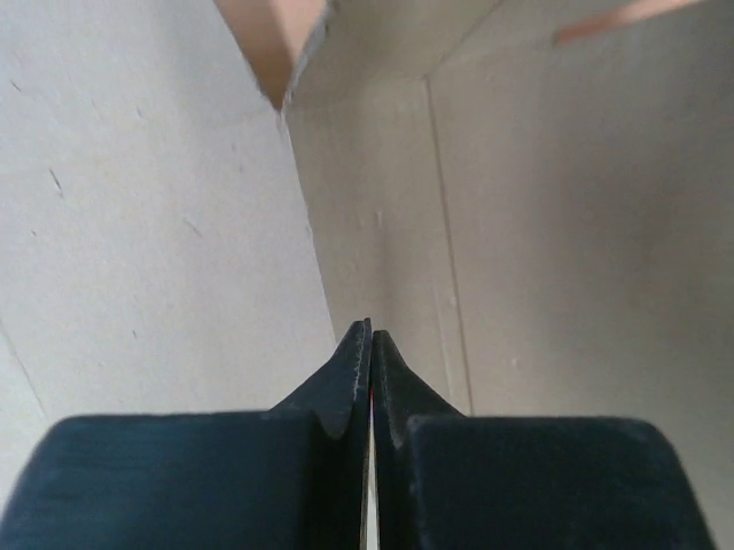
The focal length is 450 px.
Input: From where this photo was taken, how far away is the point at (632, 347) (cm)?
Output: 19.8 centimetres.
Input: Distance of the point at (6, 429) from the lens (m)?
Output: It's roughly 0.257 metres from the lens.
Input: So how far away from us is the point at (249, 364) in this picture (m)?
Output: Estimated at 0.225 metres.
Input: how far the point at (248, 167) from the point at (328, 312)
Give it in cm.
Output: Close to 7.4 centimetres.
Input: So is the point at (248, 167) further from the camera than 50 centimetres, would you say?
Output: No
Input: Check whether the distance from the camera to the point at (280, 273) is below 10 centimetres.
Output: No
